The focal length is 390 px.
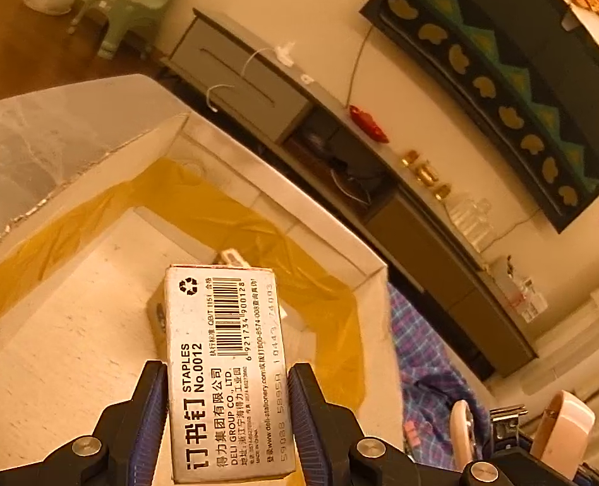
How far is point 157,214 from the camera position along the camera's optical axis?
347mm

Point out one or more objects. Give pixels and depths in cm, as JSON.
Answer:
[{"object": "staple box", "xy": [228, 372], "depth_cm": 10.7}]

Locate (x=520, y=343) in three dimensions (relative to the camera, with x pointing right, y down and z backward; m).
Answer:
(1.138, 0.464, -1.692)

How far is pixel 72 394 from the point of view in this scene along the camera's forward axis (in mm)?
201

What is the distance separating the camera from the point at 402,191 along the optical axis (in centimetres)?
157.8

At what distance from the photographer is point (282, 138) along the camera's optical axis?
1.587 metres

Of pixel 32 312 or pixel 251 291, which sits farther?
pixel 32 312

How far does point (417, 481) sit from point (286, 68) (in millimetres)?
1651

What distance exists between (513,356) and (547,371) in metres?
0.250

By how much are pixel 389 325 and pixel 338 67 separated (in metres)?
1.679

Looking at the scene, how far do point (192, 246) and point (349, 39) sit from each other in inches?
64.07

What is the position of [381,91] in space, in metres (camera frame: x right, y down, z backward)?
(0.406, -0.707, -1.720)

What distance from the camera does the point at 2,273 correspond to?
0.137 metres

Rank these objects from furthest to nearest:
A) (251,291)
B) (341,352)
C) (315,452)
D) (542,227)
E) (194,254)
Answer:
1. (542,227)
2. (194,254)
3. (341,352)
4. (251,291)
5. (315,452)

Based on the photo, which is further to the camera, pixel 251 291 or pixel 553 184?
pixel 553 184

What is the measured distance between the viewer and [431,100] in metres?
1.685

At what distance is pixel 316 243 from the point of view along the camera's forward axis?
346 mm

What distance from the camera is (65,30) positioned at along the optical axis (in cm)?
151.0
